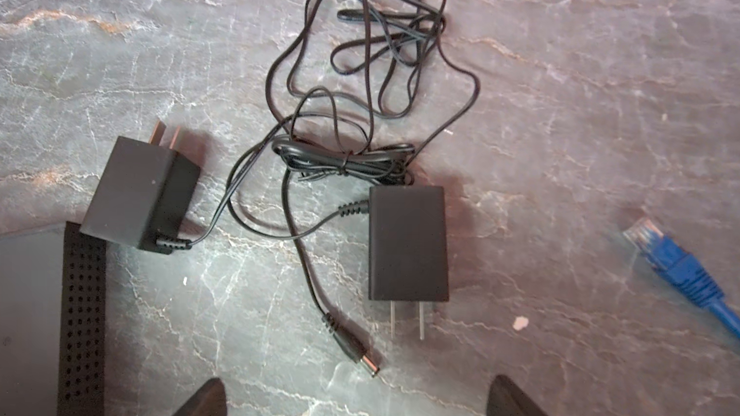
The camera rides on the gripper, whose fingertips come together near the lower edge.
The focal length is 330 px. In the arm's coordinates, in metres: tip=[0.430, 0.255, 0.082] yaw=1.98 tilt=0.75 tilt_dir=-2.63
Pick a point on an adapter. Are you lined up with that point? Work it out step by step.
Adapter: pixel (408, 263)
Going straight down, the gripper lands at: (360, 363)
Error right in the picture ≈ 0.022 m
Error up in the picture ≈ 0.042 m
Picture right, in the arm's axes = (cos(yaw), sin(yaw)) = (cos(1.98), sin(1.98)) = (-0.398, 0.917)
Picture up, in the arm's axes = (-sin(yaw), cos(yaw)) = (-0.917, -0.398)
Move = error right × picture right + error up × picture up = 0.022 × (-0.398, 0.917) + 0.042 × (-0.917, -0.398) = (-0.047, 0.003) m
Goal = tip + move = (0.430, 0.255) + (-0.047, 0.003) = (0.383, 0.258) m
Length of the move = √((-0.047)² + 0.003²) = 0.047 m
Lined up (within 0.02 m)? 0.047 ≥ 0.02, so no
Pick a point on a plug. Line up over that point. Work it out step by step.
Plug: pixel (142, 196)
Going straight down, the gripper lands at: (360, 363)
Error right in the picture ≈ -0.104 m
Error up in the picture ≈ 0.075 m
Picture right, in the arm's axes = (cos(yaw), sin(yaw)) = (cos(1.98), sin(1.98)) = (-0.398, 0.917)
Picture up, in the arm's axes = (-sin(yaw), cos(yaw)) = (-0.917, -0.398)
Move = error right × picture right + error up × picture up = -0.104 × (-0.398, 0.917) + 0.075 × (-0.917, -0.398) = (-0.027, -0.125) m
Goal = tip + move = (0.430, 0.255) + (-0.027, -0.125) = (0.403, 0.130) m
Length of the move = √((-0.027)² + (-0.125)²) = 0.128 m
Lined up before moving (within 0.02 m)? 0.128 ≥ 0.02, so no
